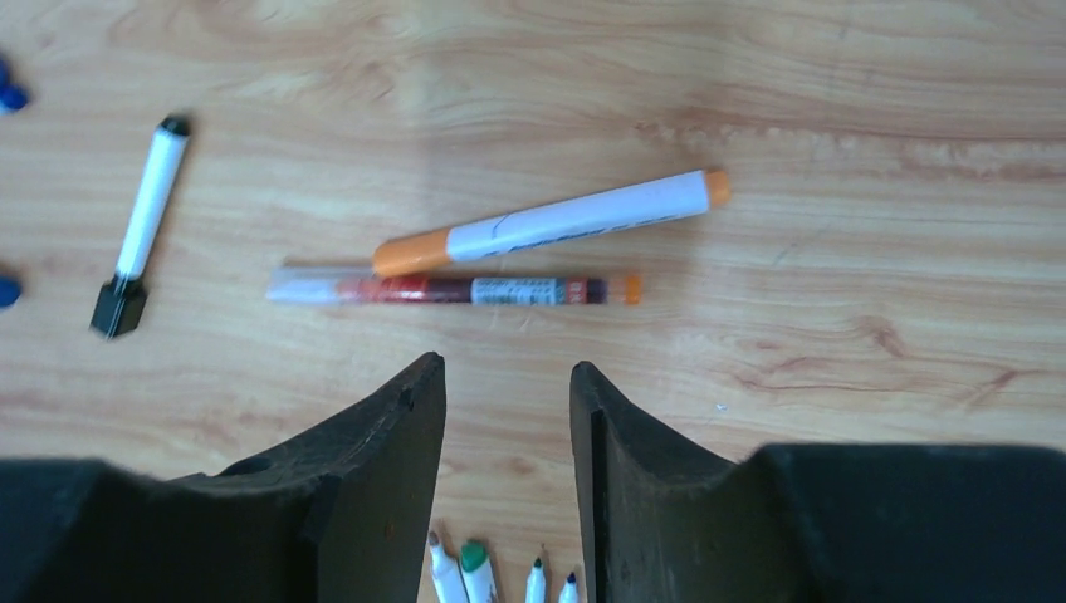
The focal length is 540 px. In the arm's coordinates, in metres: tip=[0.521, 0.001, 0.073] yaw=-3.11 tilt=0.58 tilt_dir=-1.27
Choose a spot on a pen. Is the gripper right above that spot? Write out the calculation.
Pen: pixel (120, 302)
Going straight down, the gripper lands at: (533, 311)
Error right in the picture ≈ -0.175 m
Error up in the picture ≈ -0.004 m
Picture right, in the arm's axes = (cos(yaw), sin(yaw)) = (cos(-3.11), sin(-3.11)) = (-1.000, -0.032)
Picture up, in the arm's axes = (-sin(yaw), cos(yaw)) = (0.032, -1.000)
Move = error right × picture right + error up × picture up = -0.175 × (-1.000, -0.032) + (-0.004) × (0.032, -1.000) = (0.175, 0.010) m
New position = tip + move = (0.521, 0.001) + (0.175, 0.010) = (0.696, 0.011) m
Length of the move = √(0.175² + 0.010²) = 0.175 m
Lined up (within 0.02 m)? 0.175 ≥ 0.02, so no
